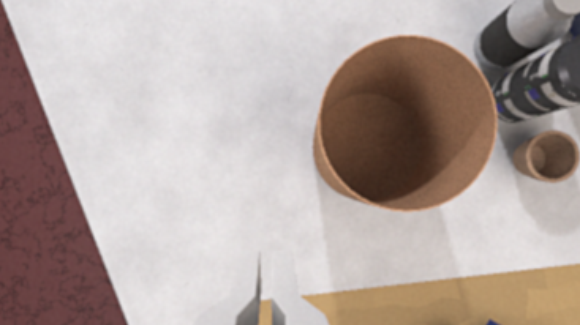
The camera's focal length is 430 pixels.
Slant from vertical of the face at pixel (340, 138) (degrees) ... 90 deg
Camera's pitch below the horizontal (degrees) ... 87 deg
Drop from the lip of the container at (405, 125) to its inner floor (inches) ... 6.9 inches
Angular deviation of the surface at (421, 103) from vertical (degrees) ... 0 deg
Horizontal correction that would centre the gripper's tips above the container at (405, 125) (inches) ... 4.5 inches
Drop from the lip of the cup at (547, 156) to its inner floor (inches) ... 1.6 inches
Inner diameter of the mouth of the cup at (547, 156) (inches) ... 1.8 inches
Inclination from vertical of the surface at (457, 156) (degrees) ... 0 deg
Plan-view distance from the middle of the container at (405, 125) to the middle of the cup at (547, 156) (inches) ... 7.0 inches
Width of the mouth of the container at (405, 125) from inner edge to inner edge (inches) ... 4.6 inches
